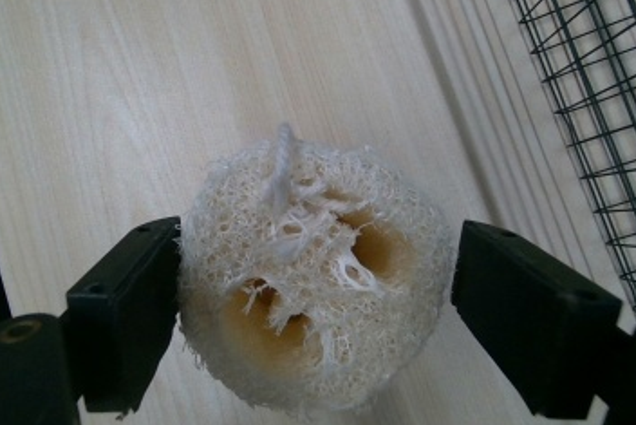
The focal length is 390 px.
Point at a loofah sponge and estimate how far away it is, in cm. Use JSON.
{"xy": [318, 248], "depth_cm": 8.6}
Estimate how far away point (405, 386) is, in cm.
15.7
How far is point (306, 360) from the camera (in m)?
0.089
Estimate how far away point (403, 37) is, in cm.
16.2
